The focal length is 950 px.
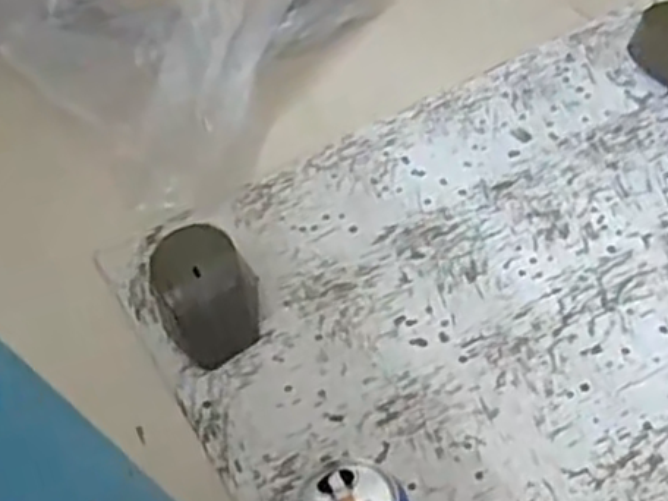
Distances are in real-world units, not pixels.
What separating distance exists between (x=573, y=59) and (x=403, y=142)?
0.20 m

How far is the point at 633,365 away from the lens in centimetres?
65.4

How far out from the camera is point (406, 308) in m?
0.71

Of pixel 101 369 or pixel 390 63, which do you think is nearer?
pixel 101 369

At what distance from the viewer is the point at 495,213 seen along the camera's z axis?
769 mm

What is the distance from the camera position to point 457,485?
0.61 meters

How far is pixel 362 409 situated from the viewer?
65.7 cm

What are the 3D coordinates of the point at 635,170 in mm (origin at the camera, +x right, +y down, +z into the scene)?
(253, -67, 782)

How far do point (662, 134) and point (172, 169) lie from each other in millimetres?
422

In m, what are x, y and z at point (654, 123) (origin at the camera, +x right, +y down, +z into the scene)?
(0.281, -0.111, 0.815)

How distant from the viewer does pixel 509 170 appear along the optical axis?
800mm

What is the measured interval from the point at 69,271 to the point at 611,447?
1.454 ft

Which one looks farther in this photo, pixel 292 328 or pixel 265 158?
pixel 265 158

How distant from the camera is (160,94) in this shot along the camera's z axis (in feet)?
2.75

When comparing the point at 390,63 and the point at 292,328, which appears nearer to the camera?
the point at 292,328

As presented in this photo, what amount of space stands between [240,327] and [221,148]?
19.3cm

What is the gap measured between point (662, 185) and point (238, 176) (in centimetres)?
35.7

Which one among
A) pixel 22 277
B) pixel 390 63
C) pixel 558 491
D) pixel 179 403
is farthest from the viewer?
pixel 390 63

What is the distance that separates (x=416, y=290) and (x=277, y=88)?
0.922 feet

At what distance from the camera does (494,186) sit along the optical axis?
790 mm

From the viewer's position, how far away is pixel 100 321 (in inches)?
29.35

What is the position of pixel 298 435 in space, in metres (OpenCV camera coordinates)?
(-0.024, 0.127, 0.651)

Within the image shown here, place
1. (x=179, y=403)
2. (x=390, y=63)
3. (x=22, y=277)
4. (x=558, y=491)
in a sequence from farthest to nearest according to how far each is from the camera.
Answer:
1. (x=390, y=63)
2. (x=22, y=277)
3. (x=179, y=403)
4. (x=558, y=491)
